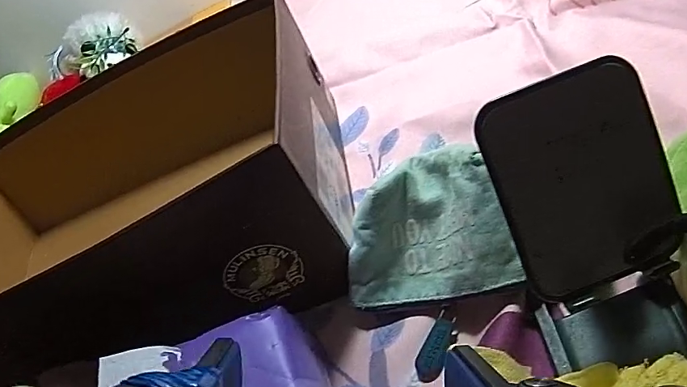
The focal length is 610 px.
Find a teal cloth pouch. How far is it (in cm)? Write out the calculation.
Location: (430, 232)
Edge pixels: (404, 162), (441, 303)
Size in the image = sqrt((441 - 404)^2 + (303 - 162)^2) = 146 px
True size ≈ 7.8 cm
Distance from the camera = focal length * true size / size in the image = 610 * 7.8 / 146 = 32.6 cm
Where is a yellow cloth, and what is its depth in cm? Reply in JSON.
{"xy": [614, 386], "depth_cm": 21.9}
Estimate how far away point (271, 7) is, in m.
0.430
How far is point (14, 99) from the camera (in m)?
0.678
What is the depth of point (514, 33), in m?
0.453
